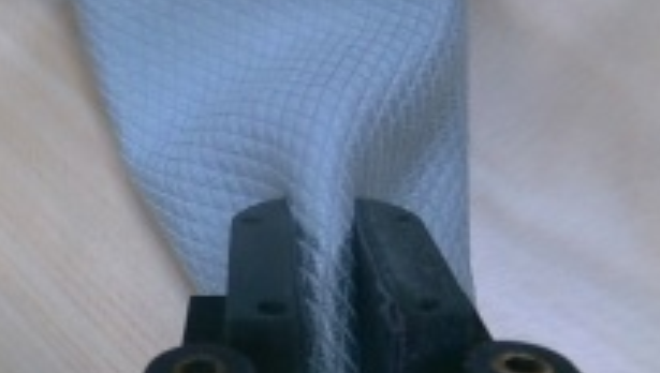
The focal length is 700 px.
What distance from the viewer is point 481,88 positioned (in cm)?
14.6

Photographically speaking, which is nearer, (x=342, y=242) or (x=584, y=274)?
(x=342, y=242)

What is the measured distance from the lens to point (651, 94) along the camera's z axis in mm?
145

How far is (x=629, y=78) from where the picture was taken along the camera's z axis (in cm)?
14.6

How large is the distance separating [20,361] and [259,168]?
68mm

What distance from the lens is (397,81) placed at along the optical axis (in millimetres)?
101

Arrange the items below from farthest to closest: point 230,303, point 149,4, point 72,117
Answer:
point 72,117 → point 149,4 → point 230,303

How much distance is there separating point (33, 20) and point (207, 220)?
0.080 metres

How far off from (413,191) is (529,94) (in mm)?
48

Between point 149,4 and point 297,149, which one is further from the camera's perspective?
point 149,4

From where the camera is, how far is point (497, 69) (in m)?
0.147

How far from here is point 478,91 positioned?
0.477ft

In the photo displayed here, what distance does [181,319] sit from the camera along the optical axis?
13.0 cm

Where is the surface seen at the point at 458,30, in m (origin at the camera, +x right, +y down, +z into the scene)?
(0.019, -0.024, 0.111)

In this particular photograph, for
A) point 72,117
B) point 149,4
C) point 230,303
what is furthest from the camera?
point 72,117

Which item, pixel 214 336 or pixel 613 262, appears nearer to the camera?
pixel 214 336

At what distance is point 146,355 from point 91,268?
0.021 m

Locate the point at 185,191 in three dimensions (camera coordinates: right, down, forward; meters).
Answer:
(-0.023, 0.001, 0.107)

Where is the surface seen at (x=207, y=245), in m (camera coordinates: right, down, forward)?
(-0.018, 0.009, 0.102)

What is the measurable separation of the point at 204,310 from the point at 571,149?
0.290ft

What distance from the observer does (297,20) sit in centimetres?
11.4

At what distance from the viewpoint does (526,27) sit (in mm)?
150
